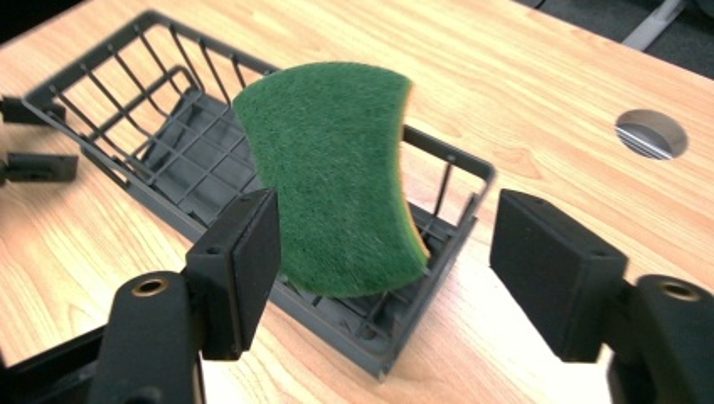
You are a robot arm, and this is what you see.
As the crow flies, the green sponge @ 337,177 to the surface at 164,234 is 18 cm.
The segment joining the surface at 101,244 and the surface at 362,191 has a length of 22 cm.
Measured in 3D, the distance from the surface at 381,51 to the surface at 90,273 is 30 cm.
Looking at the surface at 164,234 and the green sponge @ 337,177, the camera sits closer to the green sponge @ 337,177.
The camera sees the surface at 364,384 at a depth of 21 cm.
